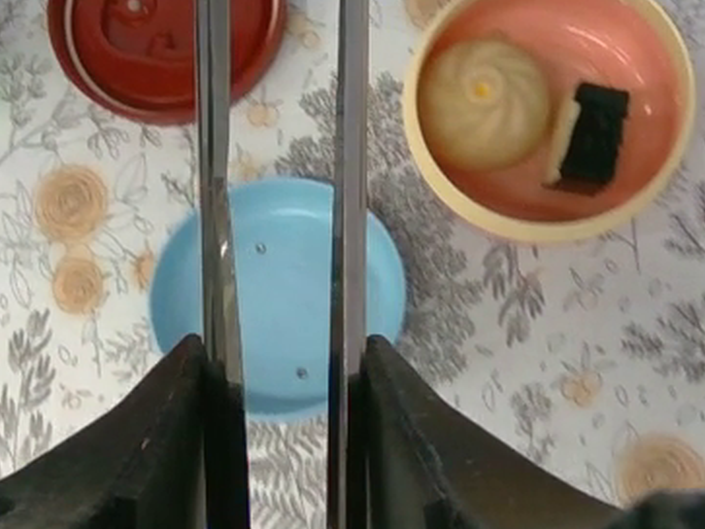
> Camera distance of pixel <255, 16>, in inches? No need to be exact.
16 inches
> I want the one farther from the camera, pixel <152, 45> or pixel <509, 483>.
pixel <152, 45>
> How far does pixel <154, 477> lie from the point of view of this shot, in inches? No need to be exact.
3 inches
